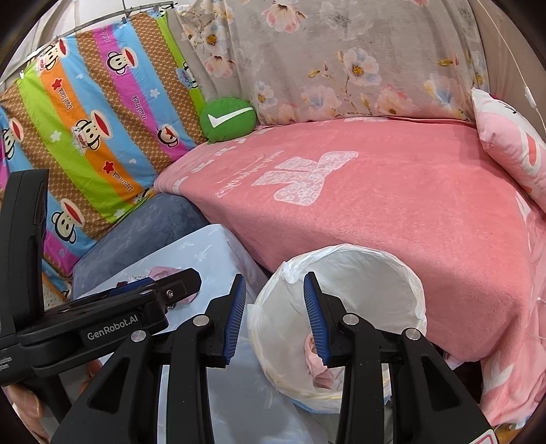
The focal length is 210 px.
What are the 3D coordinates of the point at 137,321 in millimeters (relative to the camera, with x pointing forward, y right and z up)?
(81, -68, -45)

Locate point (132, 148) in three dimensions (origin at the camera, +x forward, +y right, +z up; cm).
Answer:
(87.2, -75.2, 42.6)

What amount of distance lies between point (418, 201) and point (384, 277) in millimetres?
157

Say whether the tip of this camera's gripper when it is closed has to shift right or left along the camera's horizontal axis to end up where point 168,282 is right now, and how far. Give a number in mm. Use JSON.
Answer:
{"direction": "left", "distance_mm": 70}

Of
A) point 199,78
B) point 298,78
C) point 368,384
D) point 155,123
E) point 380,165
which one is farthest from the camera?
point 199,78

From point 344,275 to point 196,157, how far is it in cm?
100.9

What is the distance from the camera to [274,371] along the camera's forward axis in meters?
0.219

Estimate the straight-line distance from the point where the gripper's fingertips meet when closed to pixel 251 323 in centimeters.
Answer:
18.4

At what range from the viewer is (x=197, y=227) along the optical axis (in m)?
0.894

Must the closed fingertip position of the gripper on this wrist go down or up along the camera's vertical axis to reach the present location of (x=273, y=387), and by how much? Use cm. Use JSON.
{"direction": "down", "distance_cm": 16.1}

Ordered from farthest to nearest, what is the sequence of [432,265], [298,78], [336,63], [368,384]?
[298,78] > [336,63] > [432,265] > [368,384]

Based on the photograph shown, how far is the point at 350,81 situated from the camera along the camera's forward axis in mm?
686

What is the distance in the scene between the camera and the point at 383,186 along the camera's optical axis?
39.4 centimetres

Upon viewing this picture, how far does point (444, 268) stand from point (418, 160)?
31.6cm

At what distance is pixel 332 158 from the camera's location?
557 mm

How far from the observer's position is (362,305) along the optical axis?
0.401 meters

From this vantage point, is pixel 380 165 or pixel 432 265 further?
pixel 380 165

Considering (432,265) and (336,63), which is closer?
(432,265)

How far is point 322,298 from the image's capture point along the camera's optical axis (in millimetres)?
97

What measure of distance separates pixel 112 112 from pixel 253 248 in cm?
100.0

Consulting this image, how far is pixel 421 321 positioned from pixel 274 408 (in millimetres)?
211

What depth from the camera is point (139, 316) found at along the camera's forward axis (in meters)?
0.083

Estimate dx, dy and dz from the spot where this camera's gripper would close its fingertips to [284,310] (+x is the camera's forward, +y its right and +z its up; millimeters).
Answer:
(234, 17, -110)

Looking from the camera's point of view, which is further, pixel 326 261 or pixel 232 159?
pixel 232 159

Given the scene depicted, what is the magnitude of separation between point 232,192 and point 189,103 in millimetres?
922

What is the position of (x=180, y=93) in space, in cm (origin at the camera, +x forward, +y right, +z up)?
(98.6, -56.5, 82.0)

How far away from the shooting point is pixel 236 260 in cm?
45.5
